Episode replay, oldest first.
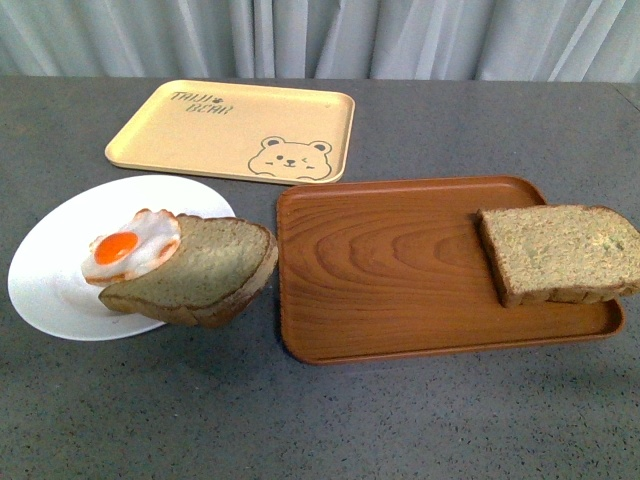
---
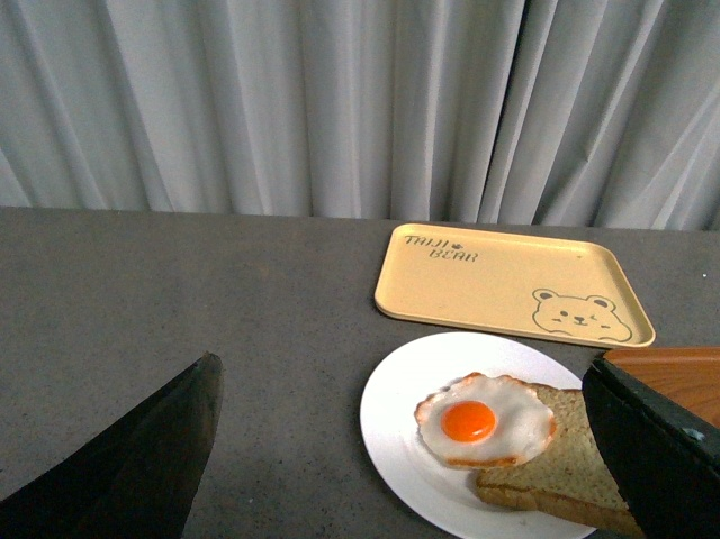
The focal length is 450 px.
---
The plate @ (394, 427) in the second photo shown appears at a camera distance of 36.4 centimetres.
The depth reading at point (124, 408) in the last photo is 39.9 centimetres.
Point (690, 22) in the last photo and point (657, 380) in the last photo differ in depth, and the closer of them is point (657, 380) in the last photo.
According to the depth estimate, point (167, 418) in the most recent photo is 7.7 centimetres from the camera.
